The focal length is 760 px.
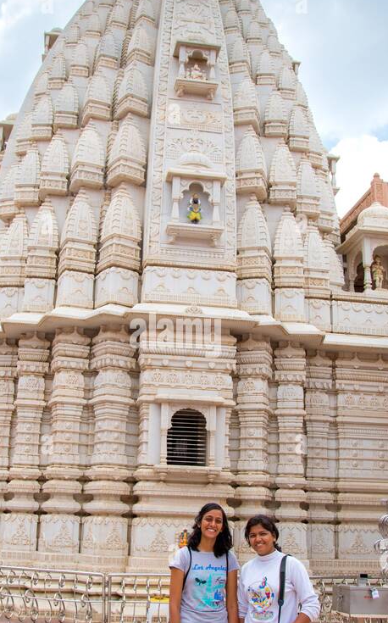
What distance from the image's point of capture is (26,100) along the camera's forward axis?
65.1 ft

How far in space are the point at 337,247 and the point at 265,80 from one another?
15.0 feet

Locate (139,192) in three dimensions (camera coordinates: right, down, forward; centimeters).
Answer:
(-121, -259, 1691)

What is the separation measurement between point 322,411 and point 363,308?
256 centimetres

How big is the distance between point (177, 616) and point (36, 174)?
14.4 metres

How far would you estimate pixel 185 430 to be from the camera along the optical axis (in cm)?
1458

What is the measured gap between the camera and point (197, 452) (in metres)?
14.5

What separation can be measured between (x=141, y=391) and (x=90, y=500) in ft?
7.95

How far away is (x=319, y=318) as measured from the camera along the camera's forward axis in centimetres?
1690

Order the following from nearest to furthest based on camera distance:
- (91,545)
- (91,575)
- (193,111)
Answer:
(91,575), (91,545), (193,111)

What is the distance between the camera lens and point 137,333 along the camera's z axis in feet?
49.7

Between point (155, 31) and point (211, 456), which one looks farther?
point (155, 31)

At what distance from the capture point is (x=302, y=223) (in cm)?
1782

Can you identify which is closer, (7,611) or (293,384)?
(7,611)

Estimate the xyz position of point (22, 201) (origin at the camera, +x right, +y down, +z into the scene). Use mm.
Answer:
(-3909, -2489, 17396)

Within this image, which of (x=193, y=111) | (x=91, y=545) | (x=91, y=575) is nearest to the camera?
(x=91, y=575)

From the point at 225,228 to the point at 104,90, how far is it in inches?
191

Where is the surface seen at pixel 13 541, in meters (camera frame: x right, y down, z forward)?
(-3.52, 4.49, 14.40)

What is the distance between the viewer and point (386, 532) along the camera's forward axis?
8.49 meters

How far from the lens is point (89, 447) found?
1505cm

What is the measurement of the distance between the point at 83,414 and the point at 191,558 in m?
10.5

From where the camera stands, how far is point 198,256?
1570 cm
